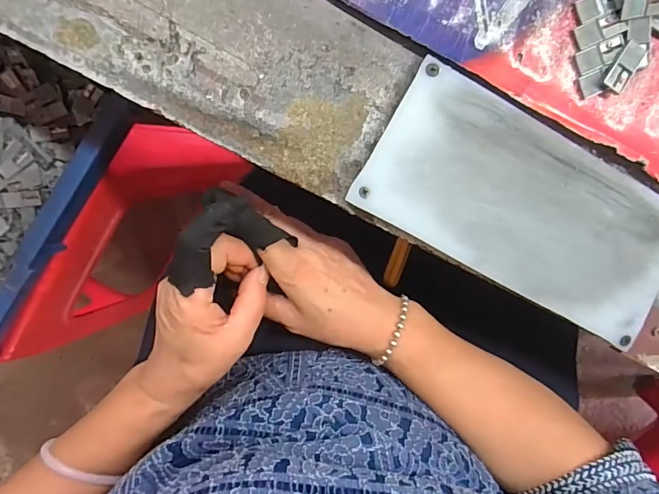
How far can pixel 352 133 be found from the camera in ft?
0.857

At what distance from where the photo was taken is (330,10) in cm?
25.1

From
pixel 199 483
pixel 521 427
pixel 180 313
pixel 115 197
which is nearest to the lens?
pixel 199 483

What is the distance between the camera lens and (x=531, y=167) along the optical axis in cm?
25.1

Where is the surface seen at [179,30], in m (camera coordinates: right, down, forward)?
(-0.083, -0.121, 0.256)

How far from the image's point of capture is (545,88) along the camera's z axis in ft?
0.818

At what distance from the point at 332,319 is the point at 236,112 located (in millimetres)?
155

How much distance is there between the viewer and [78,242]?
1.566ft

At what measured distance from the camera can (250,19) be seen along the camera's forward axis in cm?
25.4

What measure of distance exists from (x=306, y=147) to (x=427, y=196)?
7.7cm

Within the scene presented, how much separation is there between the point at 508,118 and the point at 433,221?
0.073 meters

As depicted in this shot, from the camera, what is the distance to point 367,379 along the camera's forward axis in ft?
1.100

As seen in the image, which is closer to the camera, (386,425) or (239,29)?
(239,29)

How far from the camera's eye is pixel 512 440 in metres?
0.317

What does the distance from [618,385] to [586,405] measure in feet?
0.326

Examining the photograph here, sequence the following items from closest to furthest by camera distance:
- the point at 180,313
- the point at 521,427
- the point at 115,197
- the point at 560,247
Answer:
1. the point at 560,247
2. the point at 180,313
3. the point at 521,427
4. the point at 115,197

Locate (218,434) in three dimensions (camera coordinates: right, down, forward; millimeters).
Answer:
(-71, 121, 294)

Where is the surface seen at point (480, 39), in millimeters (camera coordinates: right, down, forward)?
(87, -119, 247)

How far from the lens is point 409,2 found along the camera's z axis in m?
0.245

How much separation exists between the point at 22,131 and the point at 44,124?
17 millimetres

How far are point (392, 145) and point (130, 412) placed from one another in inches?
9.91

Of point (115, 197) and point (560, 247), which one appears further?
point (115, 197)

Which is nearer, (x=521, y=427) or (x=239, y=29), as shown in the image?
(x=239, y=29)
